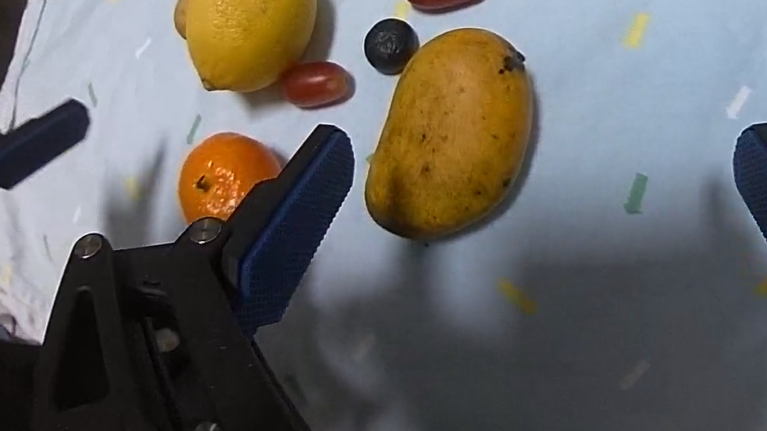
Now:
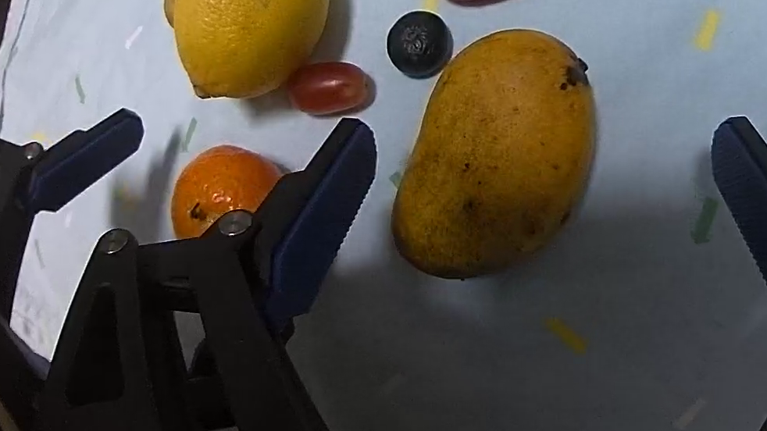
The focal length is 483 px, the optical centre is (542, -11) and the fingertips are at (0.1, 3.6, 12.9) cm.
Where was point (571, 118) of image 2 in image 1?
[507, 97]
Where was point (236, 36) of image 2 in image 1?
[239, 36]
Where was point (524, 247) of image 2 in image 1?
[472, 207]
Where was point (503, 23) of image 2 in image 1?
[457, 24]
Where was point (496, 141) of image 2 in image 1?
[446, 115]
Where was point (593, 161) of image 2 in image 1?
[534, 139]
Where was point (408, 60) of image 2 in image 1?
[381, 58]
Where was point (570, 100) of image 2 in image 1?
[507, 82]
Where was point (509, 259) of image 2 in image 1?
[460, 218]
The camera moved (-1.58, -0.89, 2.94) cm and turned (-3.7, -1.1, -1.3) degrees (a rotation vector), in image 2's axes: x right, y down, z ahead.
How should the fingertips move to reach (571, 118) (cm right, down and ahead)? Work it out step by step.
Match in image 1: (507, 97)
Lens distortion: small
Corrected for the turn = (507, 97) rotated by (3.7, 1.1, 1.3) degrees = (515, 64)
Disparity in x = 515 − 571 = -56 px
Pixels from centre = 515 − 542 = -27 px
Depth = (focal length × move right − pixels from centre × move ahead) ÷ disparity = (483 × (-1.58) − (-27) × 2.94) ÷ (-56) = (-763.14 − (-79.38)) ÷ (-56) = -683.76 ÷ (-56) = 12.2 cm
Right of the camera = (x − centre x) × depth ÷ focal length = (571 − 542) × 12.2 ÷ 483 = 0.7 cm
Down from the camera = (y − centre y) × depth ÷ focal length = (118 − (-11)) × 12.2 ÷ 483 = 3.3 cm
Offset = (right, down, depth) − fingertips = (0.7, 3.3, 12.2) − (0.1, 3.6, 12.9) = (0.6, -0.3, -0.7) cm
Between the fingers? yes
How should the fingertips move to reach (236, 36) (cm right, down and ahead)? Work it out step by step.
Match in image 1: (239, 36)
Lens distortion: large, but it has little effect on this depth
Corrected for the turn = (239, 36) rotated by (3.7, 1.1, 1.3) degrees = (252, -2)
Disparity in y = -2 − 36 = -38 px
Pixels from centre = -2 − (-11) = 9 px
Depth = (focal length × move down − pixels from centre × move ahead) ÷ disparity = (483 × (-0.89) − 9 × 2.94) ÷ (-38) = (-429.87 − 26.46) ÷ (-38) = -456.33 ÷ (-38) = 12.0 cm
Right of the camera ≈ -9.0 cm
Down from the camera ≈ 1.4 cm
Offset = (right, down, depth) − fingertips = (-9.0, 1.4, 12.0) − (0.1, 3.6, 12.9) = (-9.1, -2.2, -0.9) cm
Between the fingers? no
